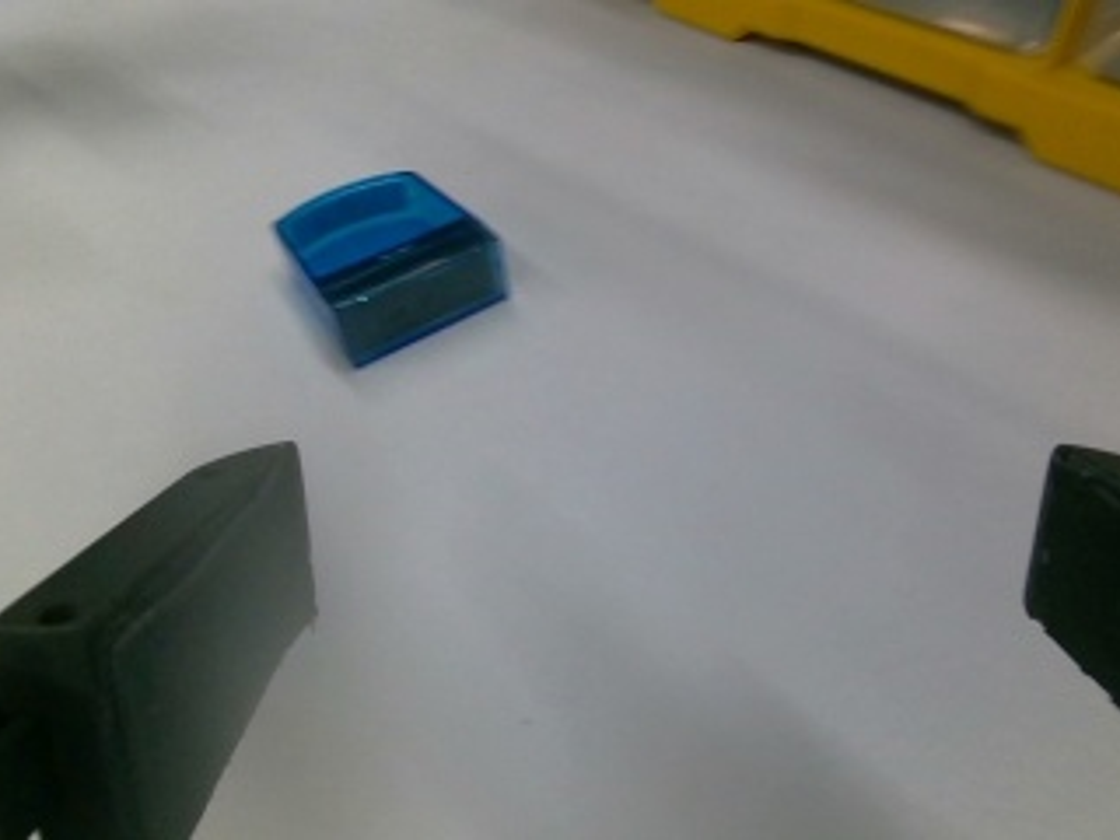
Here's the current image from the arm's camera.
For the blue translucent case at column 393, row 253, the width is 1.9 inches.
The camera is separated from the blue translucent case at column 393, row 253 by 8.2 inches.
